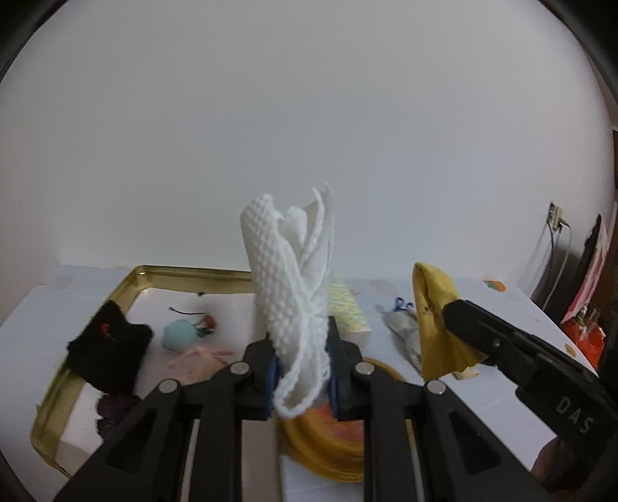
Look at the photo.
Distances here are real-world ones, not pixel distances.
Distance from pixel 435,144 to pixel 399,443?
0.418 m
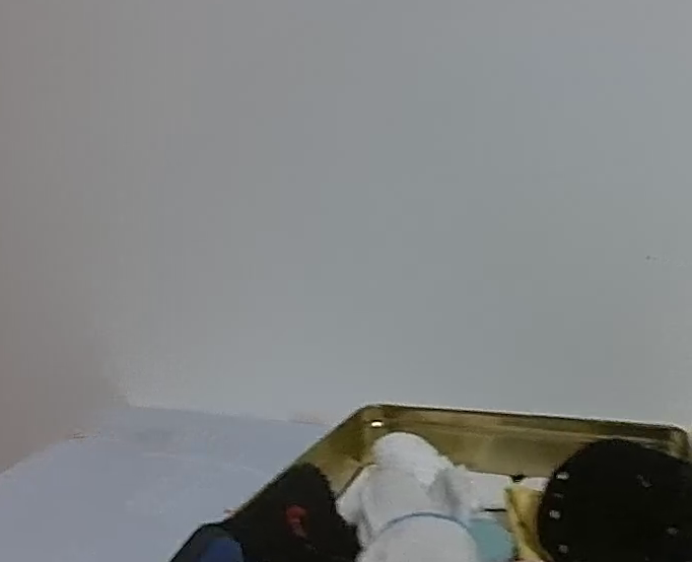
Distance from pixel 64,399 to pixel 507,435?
0.467 m
